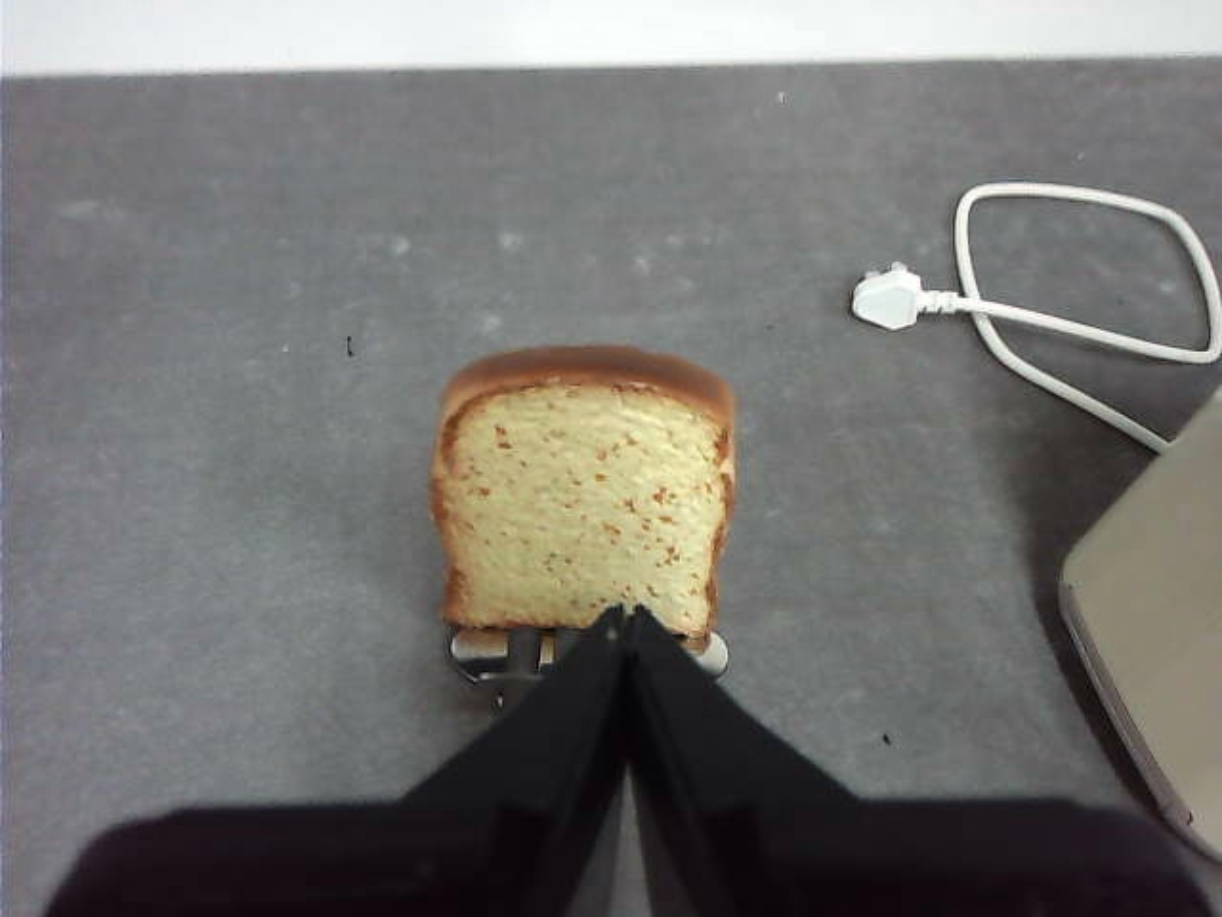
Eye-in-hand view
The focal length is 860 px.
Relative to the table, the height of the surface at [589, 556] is 57 millimeters.
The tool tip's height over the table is 221 millimeters.
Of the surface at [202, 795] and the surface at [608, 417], the surface at [202, 795] is lower.
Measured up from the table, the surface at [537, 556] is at 55 millimeters.
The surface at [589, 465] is 105 millimeters above the table.
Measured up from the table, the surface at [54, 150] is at 0 millimeters.
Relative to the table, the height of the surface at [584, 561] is 54 millimeters.
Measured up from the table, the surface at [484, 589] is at 34 millimeters.
